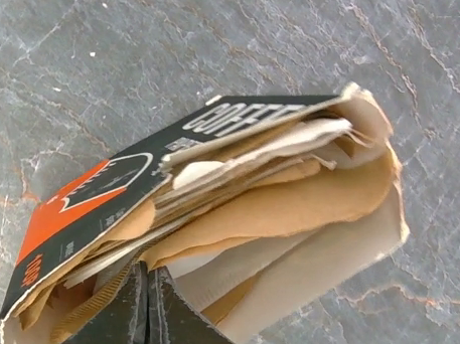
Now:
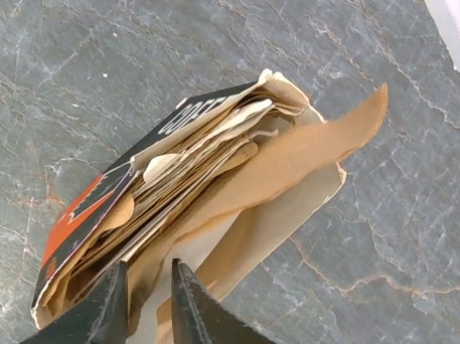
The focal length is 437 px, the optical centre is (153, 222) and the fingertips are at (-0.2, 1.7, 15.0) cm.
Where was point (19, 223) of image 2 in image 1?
out of view
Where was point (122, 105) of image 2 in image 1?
[112, 89]
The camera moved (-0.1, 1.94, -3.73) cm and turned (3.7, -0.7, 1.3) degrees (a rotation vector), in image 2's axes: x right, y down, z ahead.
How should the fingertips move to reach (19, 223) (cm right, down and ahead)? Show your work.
Match in image 1: out of view, so can't triangulate
Depth by eye ≈ 28.9 cm
Right of the camera = (x − centre x) × depth ÷ focal length = (19 − 153) × 28.9 ÷ 437 = -8.9 cm
Down from the camera = (y − centre y) × depth ÷ focal length = (223 − 222) × 28.9 ÷ 437 = 0.1 cm
Offset = (right, down, depth) − fingertips = (-8.9, 0.1, 28.9) − (-0.2, 1.7, 15.0) = (-8.7, -1.6, 13.9) cm
Would the fingertips close on that exact spot? no
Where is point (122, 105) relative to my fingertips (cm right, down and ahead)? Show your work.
Match in image 1: (112, 89)
Lens distortion: small, but the shift is too small to rely on once the turn is undone
Depth by eye ≈ 28.7 cm
Right of the camera = (x − centre x) × depth ÷ focal length = (122 − 153) × 28.7 ÷ 437 = -2.0 cm
Down from the camera = (y − centre y) × depth ÷ focal length = (105 − 222) × 28.7 ÷ 437 = -7.7 cm
Offset = (right, down, depth) − fingertips = (-2.0, -7.7, 28.7) − (-0.2, 1.7, 15.0) = (-1.8, -9.4, 13.7) cm
Would the fingertips close on that exact spot? no
